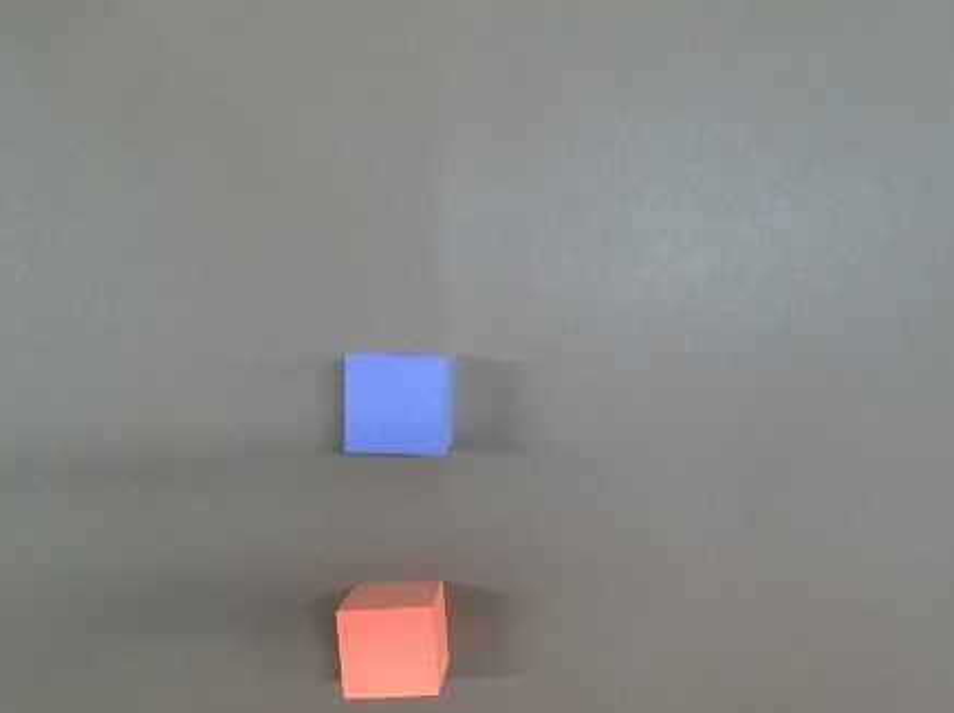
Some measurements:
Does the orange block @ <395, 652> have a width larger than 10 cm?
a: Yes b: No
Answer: b
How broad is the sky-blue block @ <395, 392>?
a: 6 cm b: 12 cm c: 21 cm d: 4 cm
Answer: a
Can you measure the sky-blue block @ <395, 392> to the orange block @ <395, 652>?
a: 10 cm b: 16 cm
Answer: b
